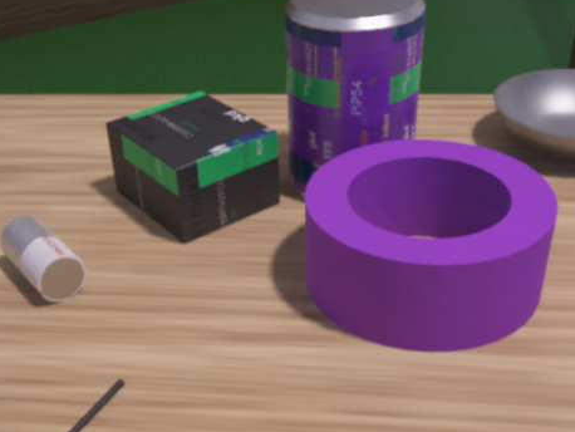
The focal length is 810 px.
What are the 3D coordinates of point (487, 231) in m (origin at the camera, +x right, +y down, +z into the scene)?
(0.087, 0.007, 0.361)

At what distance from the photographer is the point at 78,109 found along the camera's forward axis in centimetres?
60.5

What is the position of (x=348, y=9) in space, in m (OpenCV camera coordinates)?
(0.031, -0.106, 0.429)

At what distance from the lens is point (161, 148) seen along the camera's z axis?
17.36 inches

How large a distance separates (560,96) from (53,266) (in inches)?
14.08

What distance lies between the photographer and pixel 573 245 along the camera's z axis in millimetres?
435

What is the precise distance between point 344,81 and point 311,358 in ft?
0.49

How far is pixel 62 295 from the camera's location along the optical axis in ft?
1.32

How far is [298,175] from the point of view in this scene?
478mm

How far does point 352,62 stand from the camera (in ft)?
1.39

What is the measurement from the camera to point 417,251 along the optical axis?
0.35 meters

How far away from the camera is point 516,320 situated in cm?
37.3

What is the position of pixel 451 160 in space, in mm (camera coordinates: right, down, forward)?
(82, -28, 419)

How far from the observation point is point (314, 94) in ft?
1.45
